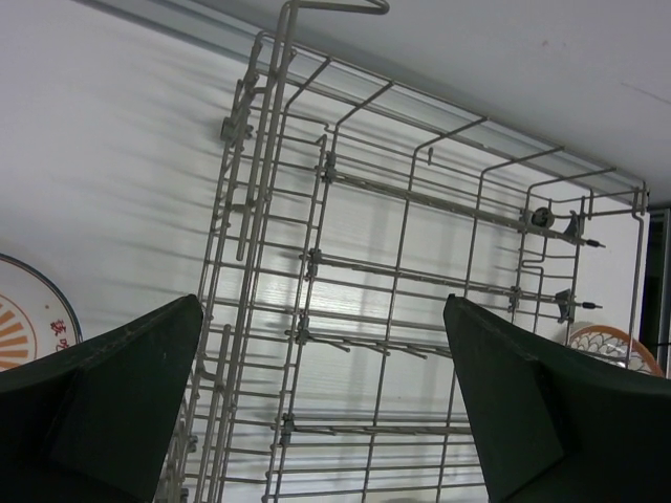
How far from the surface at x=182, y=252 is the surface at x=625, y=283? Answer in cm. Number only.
74.5

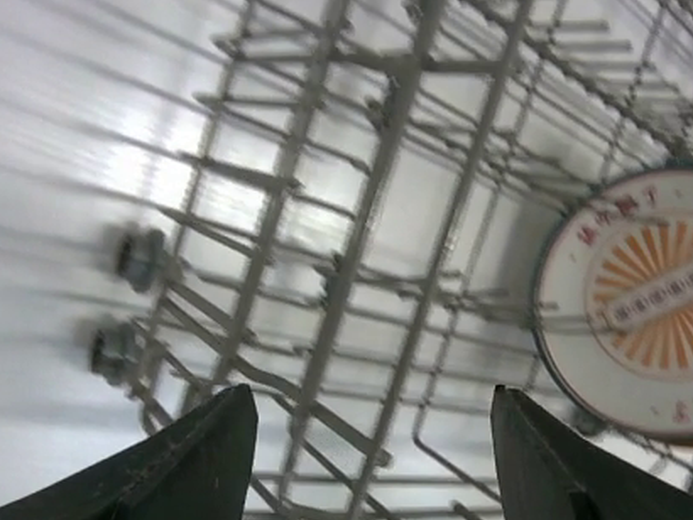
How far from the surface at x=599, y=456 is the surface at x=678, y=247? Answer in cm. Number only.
43.4

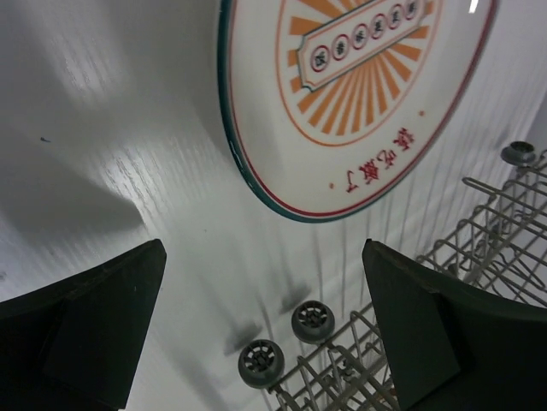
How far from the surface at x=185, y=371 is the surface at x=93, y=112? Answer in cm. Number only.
18.8

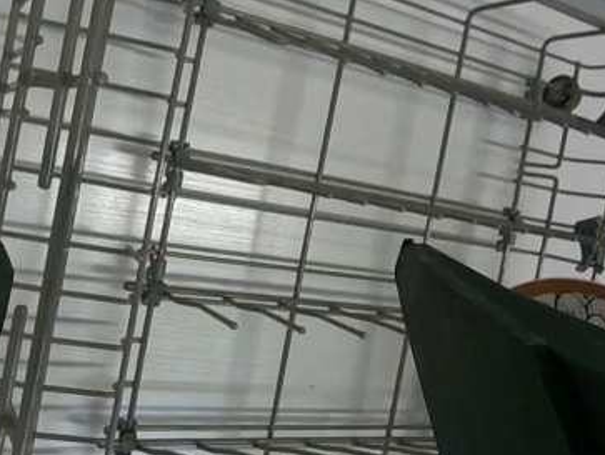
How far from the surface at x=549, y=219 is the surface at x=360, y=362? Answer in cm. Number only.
22.5

